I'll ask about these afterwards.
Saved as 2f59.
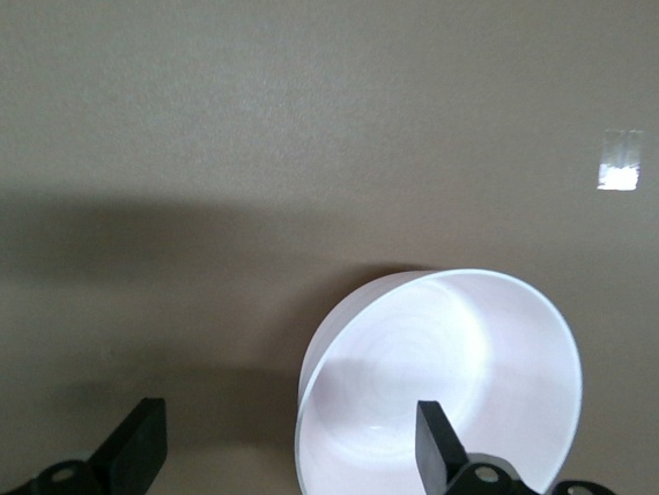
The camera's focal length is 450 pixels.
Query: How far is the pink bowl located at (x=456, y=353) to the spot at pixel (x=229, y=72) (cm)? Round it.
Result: About 16 cm.
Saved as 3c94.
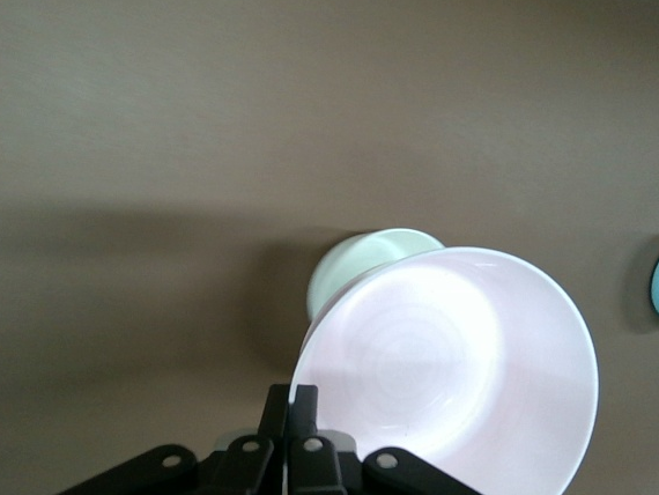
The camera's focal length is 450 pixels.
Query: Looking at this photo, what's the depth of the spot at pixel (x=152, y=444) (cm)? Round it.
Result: It's 32 cm away.
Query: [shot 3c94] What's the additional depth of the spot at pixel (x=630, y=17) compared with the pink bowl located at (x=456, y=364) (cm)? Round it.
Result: Looks like 21 cm.
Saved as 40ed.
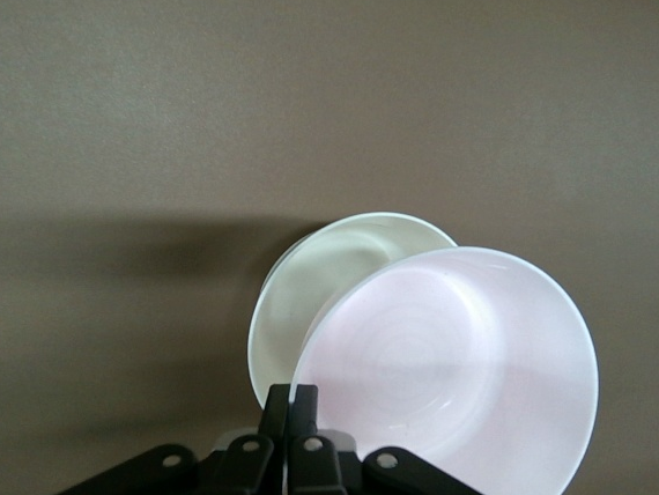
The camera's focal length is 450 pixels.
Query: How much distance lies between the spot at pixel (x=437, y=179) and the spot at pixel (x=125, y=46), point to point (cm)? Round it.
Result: Approximately 17 cm.
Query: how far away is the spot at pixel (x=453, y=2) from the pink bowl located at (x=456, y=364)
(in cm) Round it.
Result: About 19 cm.
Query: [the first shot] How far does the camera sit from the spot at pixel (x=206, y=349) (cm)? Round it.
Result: Roughly 18 cm from the viewpoint.
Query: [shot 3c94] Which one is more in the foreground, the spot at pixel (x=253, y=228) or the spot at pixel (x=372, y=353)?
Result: The spot at pixel (x=372, y=353) is closer.
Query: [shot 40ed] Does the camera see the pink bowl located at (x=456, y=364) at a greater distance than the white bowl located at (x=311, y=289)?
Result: No
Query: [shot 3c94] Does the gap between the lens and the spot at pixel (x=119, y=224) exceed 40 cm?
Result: No
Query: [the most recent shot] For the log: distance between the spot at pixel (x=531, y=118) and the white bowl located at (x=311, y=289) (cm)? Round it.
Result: It's about 17 cm.
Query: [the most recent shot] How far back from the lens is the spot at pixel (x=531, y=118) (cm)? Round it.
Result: Roughly 27 cm.
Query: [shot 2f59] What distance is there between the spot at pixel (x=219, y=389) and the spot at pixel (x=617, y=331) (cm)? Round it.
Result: About 21 cm apart.
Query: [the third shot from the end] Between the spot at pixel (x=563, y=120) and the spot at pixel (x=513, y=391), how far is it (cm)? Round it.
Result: My estimate is 13 cm.
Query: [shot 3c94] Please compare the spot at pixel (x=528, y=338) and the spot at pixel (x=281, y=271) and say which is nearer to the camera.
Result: The spot at pixel (x=528, y=338) is closer to the camera.
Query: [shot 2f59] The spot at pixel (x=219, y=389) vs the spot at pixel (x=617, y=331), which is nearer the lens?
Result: The spot at pixel (x=219, y=389) is closer.
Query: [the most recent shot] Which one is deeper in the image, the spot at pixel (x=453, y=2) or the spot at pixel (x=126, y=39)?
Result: My answer is the spot at pixel (x=453, y=2).
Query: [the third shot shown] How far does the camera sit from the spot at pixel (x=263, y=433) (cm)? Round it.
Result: It's 13 cm away.
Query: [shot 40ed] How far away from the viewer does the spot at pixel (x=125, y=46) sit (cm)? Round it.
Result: Close to 19 cm.
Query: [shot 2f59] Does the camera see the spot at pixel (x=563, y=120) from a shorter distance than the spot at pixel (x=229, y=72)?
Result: No
